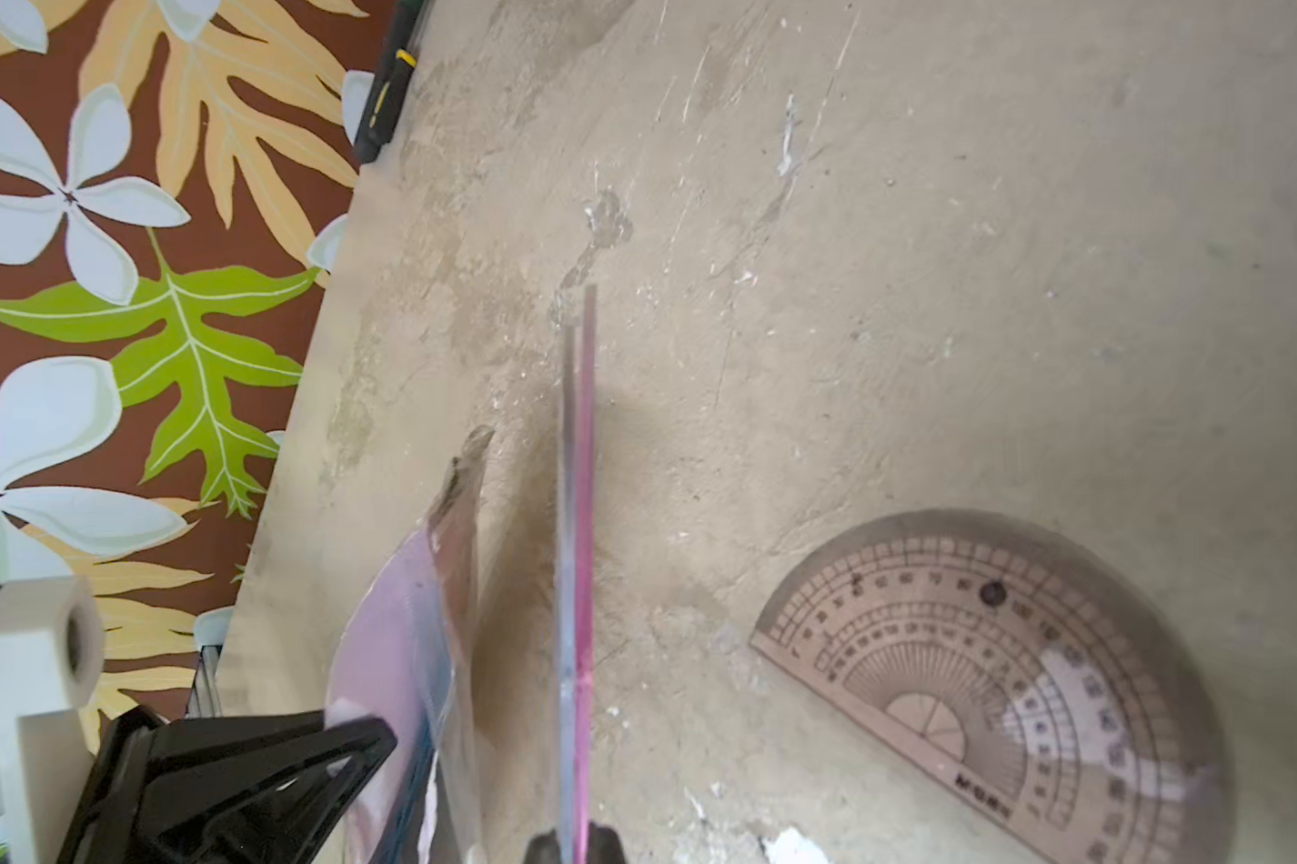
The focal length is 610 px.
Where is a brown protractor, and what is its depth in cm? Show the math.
Location: (1013, 707)
Endpoints: (959, 797), (1118, 581)
Size in pixels = √((1118 - 959)² + (797 - 581)²) = 268 px
Physical size ≈ 5.4 cm
Distance = focal length · physical size / size in pixels = 610 · 5.4 / 268 = 12.3 cm
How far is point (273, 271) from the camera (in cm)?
55.5
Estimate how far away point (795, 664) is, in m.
0.170
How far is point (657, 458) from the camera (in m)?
0.220
